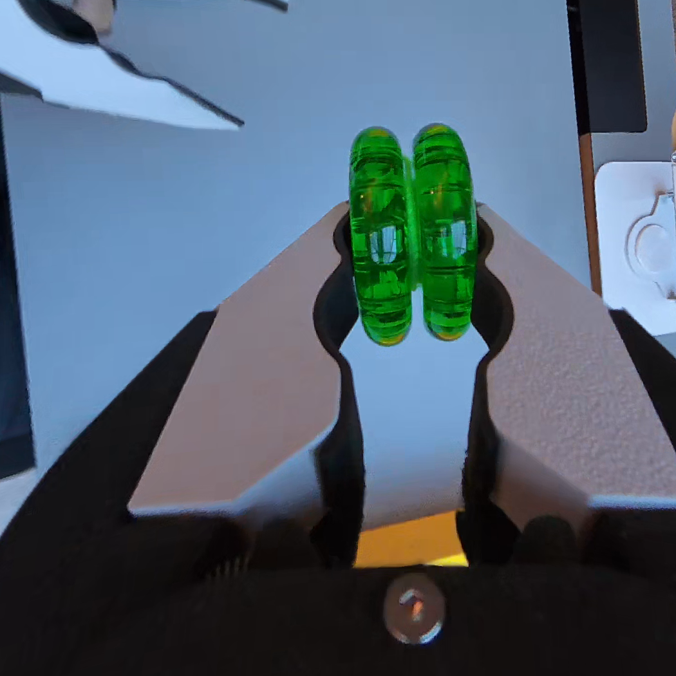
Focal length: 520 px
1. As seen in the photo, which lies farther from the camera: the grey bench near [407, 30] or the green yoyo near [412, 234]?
the grey bench
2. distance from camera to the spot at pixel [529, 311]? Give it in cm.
8.9cm
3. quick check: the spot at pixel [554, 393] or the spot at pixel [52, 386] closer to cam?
the spot at pixel [554, 393]
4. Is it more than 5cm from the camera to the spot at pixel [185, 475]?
yes
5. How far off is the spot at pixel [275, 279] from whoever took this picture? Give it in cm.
10.5cm
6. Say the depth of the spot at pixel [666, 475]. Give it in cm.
6.4cm
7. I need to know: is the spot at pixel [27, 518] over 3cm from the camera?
yes
